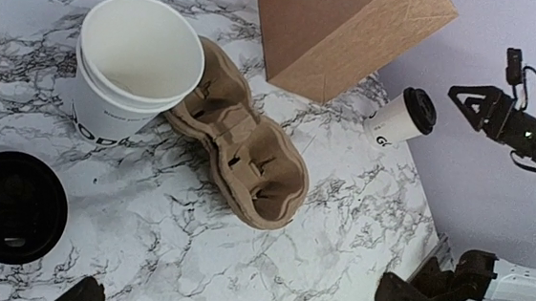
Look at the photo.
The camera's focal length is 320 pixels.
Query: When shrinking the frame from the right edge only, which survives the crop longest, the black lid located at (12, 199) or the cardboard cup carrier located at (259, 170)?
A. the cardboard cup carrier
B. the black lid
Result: B.
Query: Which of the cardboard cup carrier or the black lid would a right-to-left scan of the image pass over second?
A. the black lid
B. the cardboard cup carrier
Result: A.
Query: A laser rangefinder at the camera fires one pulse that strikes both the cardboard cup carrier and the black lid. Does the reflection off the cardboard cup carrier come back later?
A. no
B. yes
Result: B.
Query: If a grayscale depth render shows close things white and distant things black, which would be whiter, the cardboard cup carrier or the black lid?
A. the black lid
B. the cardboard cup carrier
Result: A.
